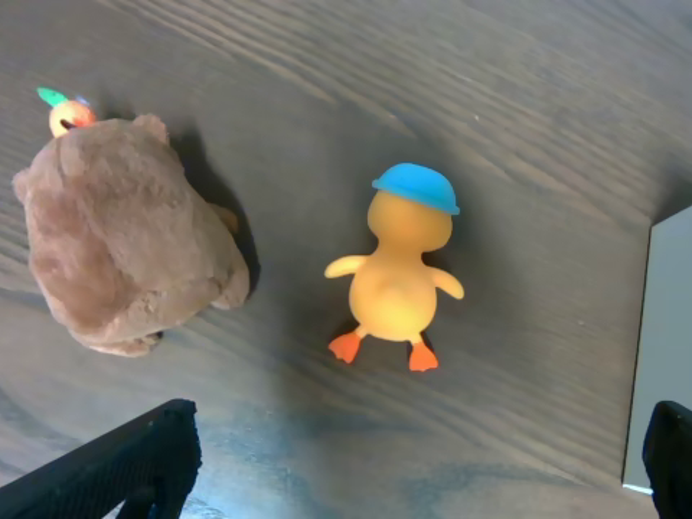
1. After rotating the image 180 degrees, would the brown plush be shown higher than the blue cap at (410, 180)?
yes
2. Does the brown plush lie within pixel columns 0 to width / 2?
yes
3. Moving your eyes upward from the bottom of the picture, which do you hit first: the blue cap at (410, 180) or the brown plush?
the brown plush
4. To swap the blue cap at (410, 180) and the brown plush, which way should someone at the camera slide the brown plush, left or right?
right
